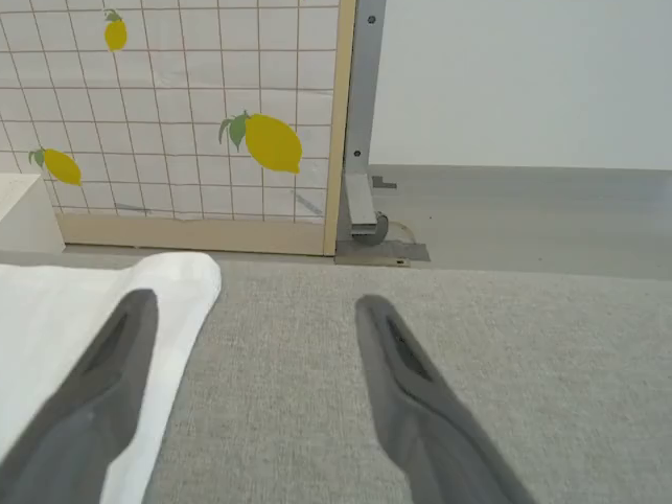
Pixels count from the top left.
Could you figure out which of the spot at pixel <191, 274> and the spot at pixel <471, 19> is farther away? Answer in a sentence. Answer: Of the spot at pixel <191, 274> and the spot at pixel <471, 19>, the one sitting further away is the spot at pixel <471, 19>.
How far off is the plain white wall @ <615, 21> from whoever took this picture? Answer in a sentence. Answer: In this image, the depth of the plain white wall @ <615, 21> is roughly 827 mm.
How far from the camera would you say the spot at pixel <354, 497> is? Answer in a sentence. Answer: In this image, the depth of the spot at pixel <354, 497> is roughly 173 mm.
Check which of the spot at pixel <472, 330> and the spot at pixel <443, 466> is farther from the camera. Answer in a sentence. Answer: In this photo, of the spot at pixel <472, 330> and the spot at pixel <443, 466>, the more distant one is the spot at pixel <472, 330>.
